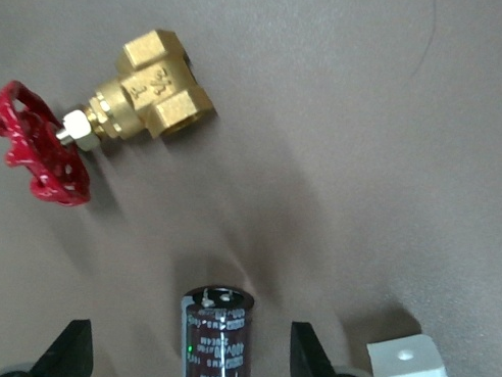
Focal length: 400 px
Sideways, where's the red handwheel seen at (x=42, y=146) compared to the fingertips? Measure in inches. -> left: 2.1 inches
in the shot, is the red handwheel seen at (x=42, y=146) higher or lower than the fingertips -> higher
